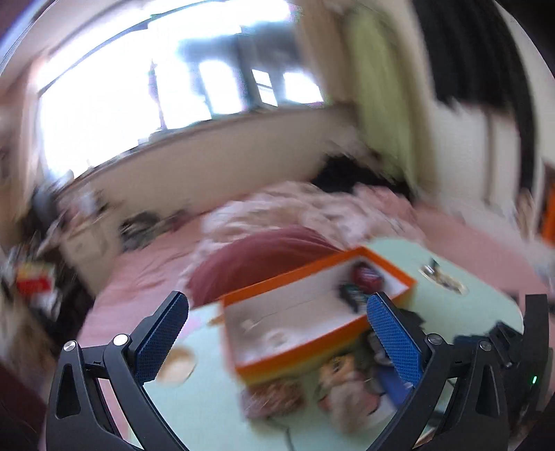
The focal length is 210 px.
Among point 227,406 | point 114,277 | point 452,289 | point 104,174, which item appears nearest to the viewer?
point 227,406

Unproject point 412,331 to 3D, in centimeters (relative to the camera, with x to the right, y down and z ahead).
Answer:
(5.1, 3.4, 6.1)

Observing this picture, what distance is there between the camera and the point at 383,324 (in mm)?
79

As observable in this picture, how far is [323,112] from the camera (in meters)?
1.047

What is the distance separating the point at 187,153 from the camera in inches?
39.18

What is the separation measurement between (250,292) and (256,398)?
0.126 metres

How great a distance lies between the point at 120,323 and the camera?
1.635 feet

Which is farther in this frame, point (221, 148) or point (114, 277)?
point (221, 148)

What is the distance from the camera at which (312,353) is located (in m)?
0.175

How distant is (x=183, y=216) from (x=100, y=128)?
0.790 meters

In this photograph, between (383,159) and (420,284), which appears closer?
(420,284)

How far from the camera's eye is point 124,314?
1.750 feet

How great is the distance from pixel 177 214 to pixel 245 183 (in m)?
0.401

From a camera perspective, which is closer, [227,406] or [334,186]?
[227,406]

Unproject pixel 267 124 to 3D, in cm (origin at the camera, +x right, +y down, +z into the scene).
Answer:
(-1.8, -58.8, 101.4)

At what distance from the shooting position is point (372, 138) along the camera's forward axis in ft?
3.412

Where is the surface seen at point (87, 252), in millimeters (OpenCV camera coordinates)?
(-910, 74, 787)

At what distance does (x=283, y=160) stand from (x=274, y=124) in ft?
0.659

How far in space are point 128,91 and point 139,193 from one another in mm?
645

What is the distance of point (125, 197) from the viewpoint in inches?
38.56

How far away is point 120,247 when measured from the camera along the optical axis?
89.7 cm

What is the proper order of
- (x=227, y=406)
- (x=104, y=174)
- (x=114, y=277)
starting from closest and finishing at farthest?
1. (x=227, y=406)
2. (x=114, y=277)
3. (x=104, y=174)

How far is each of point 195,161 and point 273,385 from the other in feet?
3.534
